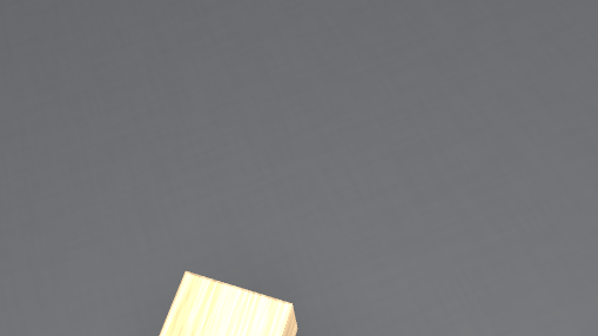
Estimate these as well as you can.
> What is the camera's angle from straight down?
Approximately 29 deg
